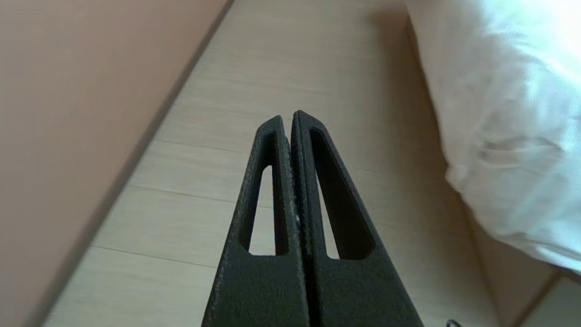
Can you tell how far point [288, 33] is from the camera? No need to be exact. 185 centimetres
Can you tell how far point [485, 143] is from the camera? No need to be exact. 60 centimetres
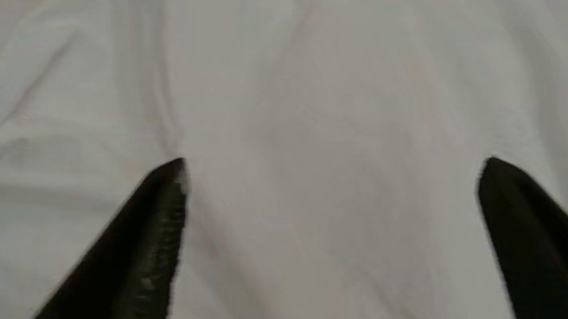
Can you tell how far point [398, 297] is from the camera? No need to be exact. 26 centimetres
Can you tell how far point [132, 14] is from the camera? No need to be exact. 41 centimetres
